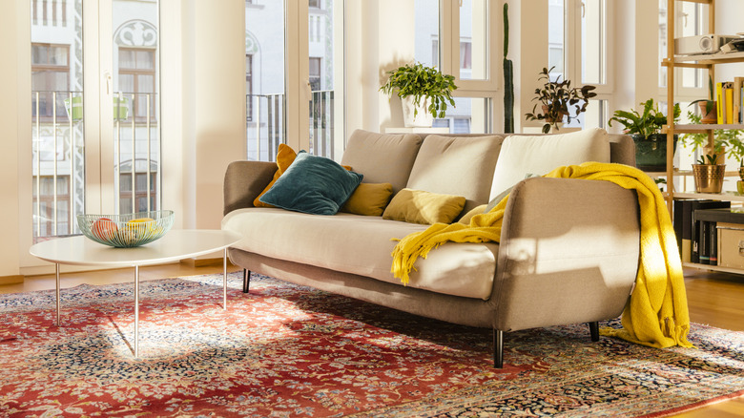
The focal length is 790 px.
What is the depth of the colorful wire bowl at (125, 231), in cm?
313.1
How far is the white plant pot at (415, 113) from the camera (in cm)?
578.5
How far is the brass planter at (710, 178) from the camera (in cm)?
491.4
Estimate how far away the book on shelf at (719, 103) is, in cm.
482.8
